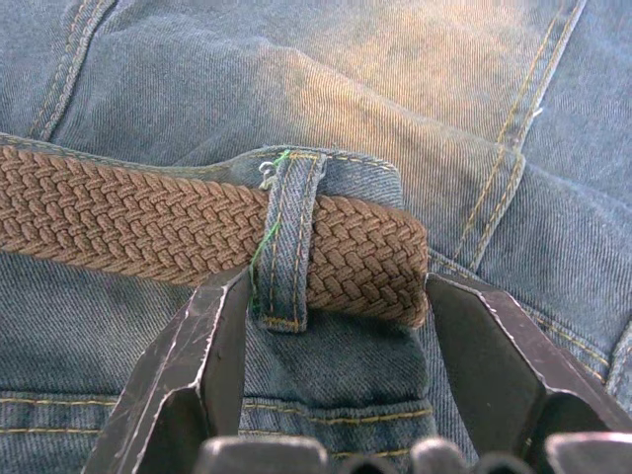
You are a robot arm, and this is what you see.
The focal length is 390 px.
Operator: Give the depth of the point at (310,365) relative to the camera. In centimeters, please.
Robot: Roughly 10.8 cm.
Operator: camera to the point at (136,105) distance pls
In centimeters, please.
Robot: Roughly 14.7 cm.
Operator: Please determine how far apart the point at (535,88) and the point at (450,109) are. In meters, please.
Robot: Roughly 0.044 m.
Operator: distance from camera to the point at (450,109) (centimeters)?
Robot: Roughly 16.4 cm.
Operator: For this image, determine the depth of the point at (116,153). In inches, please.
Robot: Roughly 5.8 in.
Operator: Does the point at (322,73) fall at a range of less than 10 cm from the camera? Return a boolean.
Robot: False
